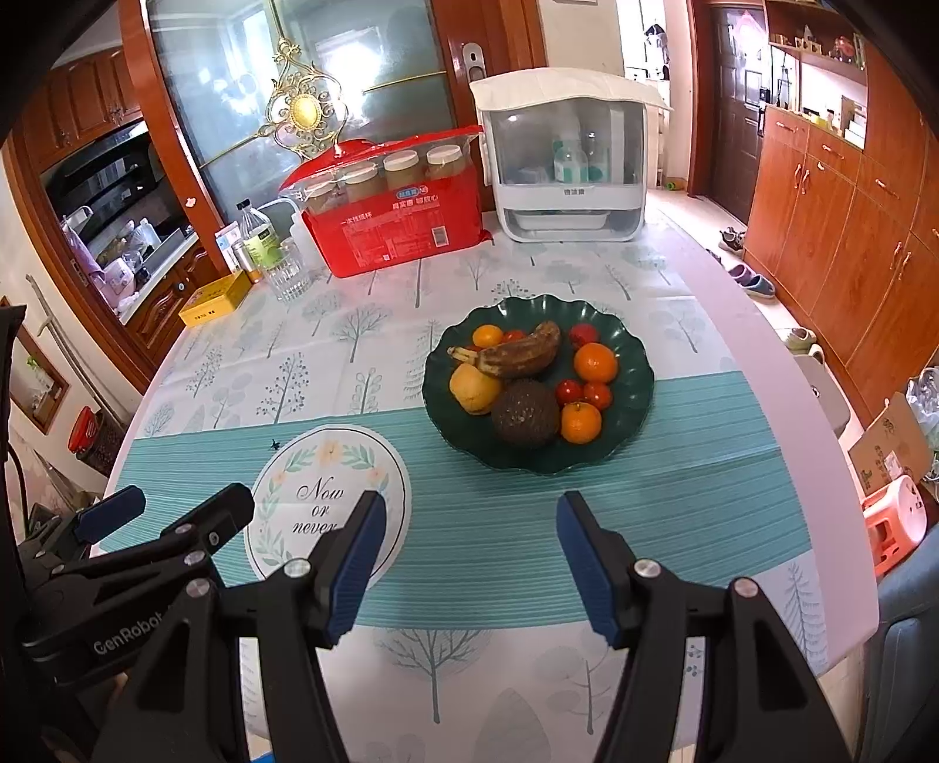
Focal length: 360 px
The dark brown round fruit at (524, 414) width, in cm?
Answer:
6.0 centimetres
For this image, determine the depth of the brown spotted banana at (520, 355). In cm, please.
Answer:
31.9 centimetres
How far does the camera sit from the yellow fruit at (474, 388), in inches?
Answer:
13.1 inches
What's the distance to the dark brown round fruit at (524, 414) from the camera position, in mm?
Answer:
301 millimetres
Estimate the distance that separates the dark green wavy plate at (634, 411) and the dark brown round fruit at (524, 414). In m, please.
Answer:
0.111 metres
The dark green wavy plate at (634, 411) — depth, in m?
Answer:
0.315 metres
